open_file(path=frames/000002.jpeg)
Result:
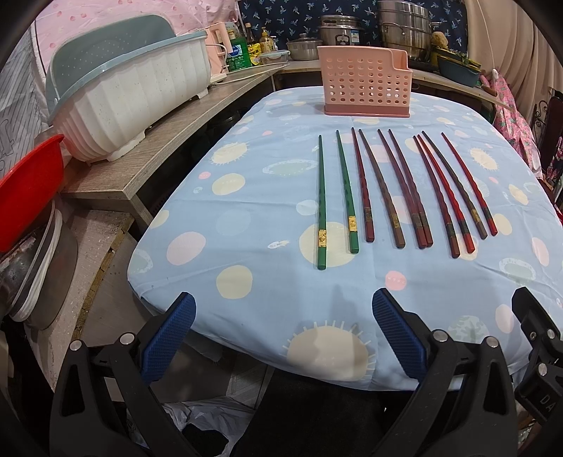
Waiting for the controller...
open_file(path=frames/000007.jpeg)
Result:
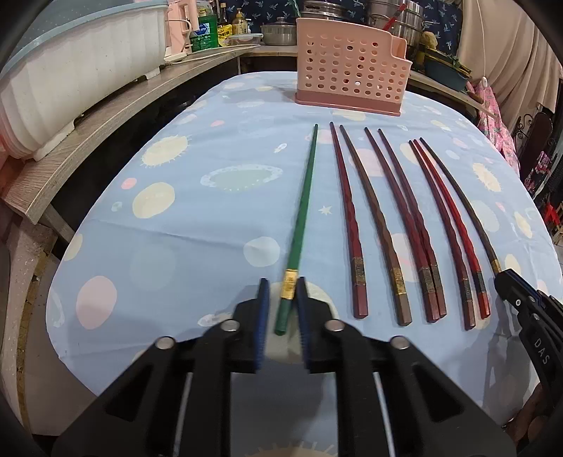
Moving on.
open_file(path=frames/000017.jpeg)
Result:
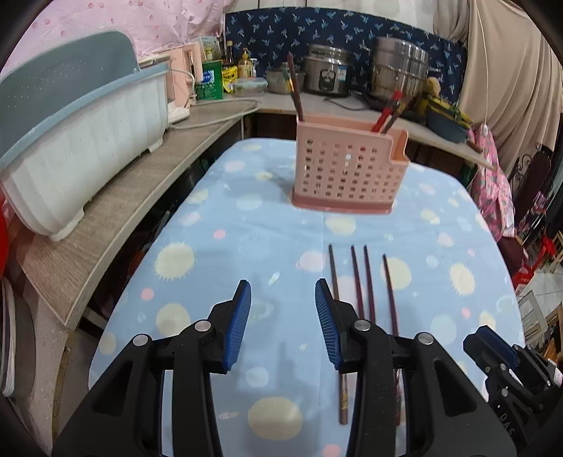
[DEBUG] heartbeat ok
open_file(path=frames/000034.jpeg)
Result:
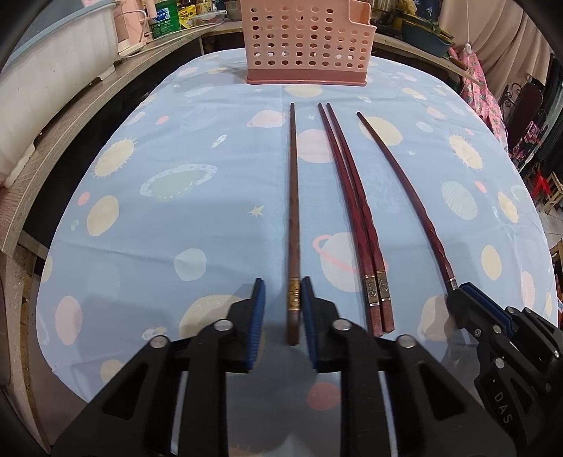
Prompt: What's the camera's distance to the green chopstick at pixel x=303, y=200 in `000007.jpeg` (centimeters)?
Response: ~17.0 cm

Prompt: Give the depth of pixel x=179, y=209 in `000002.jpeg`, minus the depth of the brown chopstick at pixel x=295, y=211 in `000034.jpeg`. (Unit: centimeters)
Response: 11.7 cm

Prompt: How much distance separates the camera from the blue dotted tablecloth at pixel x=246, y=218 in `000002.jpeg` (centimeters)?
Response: ~23.5 cm

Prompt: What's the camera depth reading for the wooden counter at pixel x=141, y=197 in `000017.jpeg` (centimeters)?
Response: ~27.8 cm

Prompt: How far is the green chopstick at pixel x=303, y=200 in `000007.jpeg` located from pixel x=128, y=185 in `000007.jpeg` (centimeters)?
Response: ~18.7 cm

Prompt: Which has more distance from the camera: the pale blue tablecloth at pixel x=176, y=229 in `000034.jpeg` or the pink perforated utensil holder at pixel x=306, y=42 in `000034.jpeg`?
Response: The pink perforated utensil holder

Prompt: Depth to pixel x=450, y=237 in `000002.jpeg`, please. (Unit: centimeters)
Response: ~16.7 cm

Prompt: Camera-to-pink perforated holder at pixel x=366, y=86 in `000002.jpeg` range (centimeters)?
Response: ~32.1 cm

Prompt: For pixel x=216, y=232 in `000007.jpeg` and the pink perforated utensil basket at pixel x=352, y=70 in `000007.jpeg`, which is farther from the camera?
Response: The pink perforated utensil basket at pixel x=352, y=70 in `000007.jpeg`

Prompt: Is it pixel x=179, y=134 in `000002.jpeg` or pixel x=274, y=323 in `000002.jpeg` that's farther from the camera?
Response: Pixel x=179, y=134 in `000002.jpeg`

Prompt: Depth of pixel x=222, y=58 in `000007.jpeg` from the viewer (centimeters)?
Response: ~39.0 cm

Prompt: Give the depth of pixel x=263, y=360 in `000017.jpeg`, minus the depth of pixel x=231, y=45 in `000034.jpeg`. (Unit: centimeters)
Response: -37.4 cm

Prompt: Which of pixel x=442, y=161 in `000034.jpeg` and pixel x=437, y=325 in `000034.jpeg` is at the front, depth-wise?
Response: Pixel x=437, y=325 in `000034.jpeg`

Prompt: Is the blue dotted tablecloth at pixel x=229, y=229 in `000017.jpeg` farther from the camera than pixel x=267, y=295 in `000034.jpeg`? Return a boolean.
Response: True

